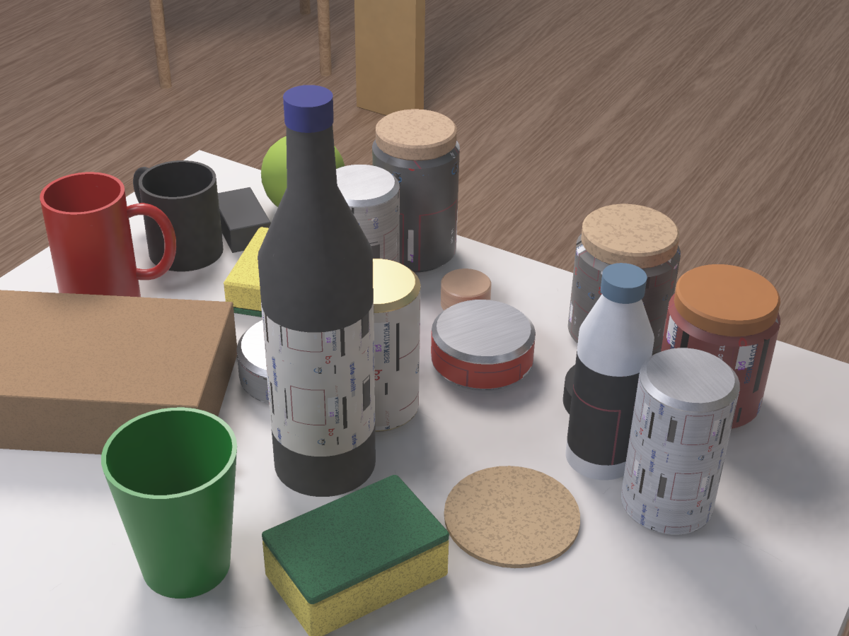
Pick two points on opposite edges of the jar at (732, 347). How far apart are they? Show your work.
Actual size: about 8.1 cm
Opposite edges: (664, 331), (771, 356)
Size in the image = sqrt((771 - 664)^2 + (356 - 331)^2) = 110 px
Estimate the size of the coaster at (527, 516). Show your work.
Actual size: about 9.6 cm
Opposite edges: (444, 516), (579, 516)
Size in the image = 579 - 444 = 135 px
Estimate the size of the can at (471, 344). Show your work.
Actual size: about 8.3 cm
Opposite edges: (431, 344), (534, 344)
Size in the image = 534 - 431 = 103 px
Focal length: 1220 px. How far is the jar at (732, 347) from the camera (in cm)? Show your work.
Depth = focal length * actual size / size in the image = 1220 * 8.1 / 110 = 89.8 cm
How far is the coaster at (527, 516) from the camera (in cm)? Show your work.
Depth = focal length * actual size / size in the image = 1220 * 9.6 / 135 = 86.8 cm
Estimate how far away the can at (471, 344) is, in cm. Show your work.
Depth = focal length * actual size / size in the image = 1220 * 8.3 / 103 = 98.3 cm
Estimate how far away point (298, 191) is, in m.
0.763
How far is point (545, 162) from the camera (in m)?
2.612
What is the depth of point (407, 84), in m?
2.694
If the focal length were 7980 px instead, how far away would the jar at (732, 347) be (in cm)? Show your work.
Depth = focal length * actual size / size in the image = 7980 * 8.1 / 110 = 587.6 cm
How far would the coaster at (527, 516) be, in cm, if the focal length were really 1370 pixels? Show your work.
Depth = focal length * actual size / size in the image = 1370 * 9.6 / 135 = 97.4 cm
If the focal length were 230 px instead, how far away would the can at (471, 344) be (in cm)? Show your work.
Depth = focal length * actual size / size in the image = 230 * 8.3 / 103 = 18.5 cm
